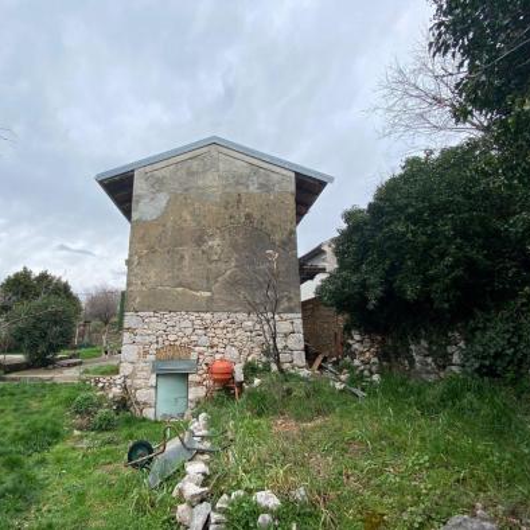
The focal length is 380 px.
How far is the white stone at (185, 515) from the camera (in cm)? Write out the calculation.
Edge pixels: (184, 503), (184, 526)
Real size ≈ 23.3 cm
Size in pixels = 526 - 503 = 23 px
Distance = focal length · real size / size in pixels = 380 · 23.3 / 23 = 385.0 cm
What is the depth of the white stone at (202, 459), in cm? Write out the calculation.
Edge pixels: (190, 460), (209, 463)
Real size ≈ 25.2 cm
Size in pixels = √((209 - 190)² + (463 - 460)²) = 19 px
Distance = focal length · real size / size in pixels = 380 · 25.2 / 19 = 504.0 cm
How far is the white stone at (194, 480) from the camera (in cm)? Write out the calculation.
Edge pixels: (184, 476), (203, 480)
Real size ≈ 21.8 cm
Size in pixels = √((203 - 184)² + (480 - 476)²) = 19 px
Distance = focal length · real size / size in pixels = 380 · 21.8 / 19 = 436.0 cm
